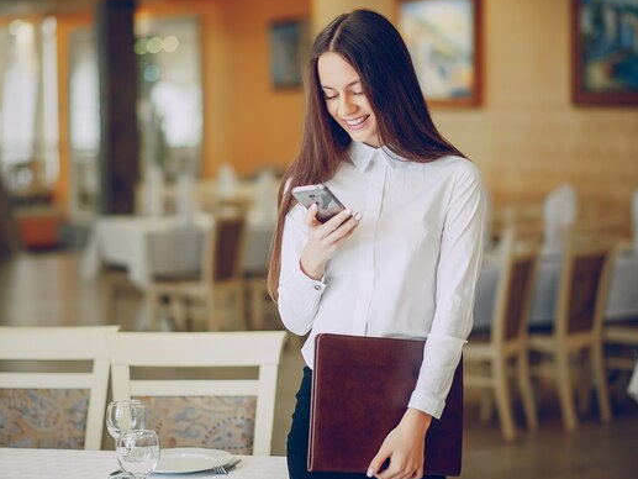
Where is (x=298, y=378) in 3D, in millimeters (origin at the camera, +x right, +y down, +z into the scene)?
(-123, 812, 7275)

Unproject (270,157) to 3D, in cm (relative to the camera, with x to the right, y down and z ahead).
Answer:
(-61, -103, 1567)

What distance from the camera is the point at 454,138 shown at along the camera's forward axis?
1030 centimetres

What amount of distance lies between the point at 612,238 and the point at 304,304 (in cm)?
452

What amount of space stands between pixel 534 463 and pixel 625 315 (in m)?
1.44

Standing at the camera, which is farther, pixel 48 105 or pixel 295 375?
pixel 48 105

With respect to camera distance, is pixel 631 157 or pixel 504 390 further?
pixel 631 157

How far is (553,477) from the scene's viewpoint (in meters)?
5.21

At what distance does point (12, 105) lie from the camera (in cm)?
2050

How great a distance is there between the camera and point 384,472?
2.09m

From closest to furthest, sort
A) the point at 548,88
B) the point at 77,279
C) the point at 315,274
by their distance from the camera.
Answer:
the point at 315,274 → the point at 548,88 → the point at 77,279

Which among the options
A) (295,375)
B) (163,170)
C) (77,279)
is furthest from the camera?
(163,170)

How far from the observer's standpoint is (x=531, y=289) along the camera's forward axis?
6.13 meters

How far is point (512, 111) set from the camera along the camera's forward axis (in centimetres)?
957

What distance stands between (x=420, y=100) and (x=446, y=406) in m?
0.53

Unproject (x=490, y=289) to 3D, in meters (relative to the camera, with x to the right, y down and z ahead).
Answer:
(0.85, 0.25, 6.15)

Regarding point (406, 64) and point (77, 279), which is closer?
point (406, 64)

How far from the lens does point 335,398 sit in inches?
82.6

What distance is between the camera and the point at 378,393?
2107 mm

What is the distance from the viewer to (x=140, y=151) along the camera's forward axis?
13365 millimetres

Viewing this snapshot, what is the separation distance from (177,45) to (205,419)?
563 inches

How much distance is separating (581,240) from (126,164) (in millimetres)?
7896

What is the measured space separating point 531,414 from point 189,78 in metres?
11.4
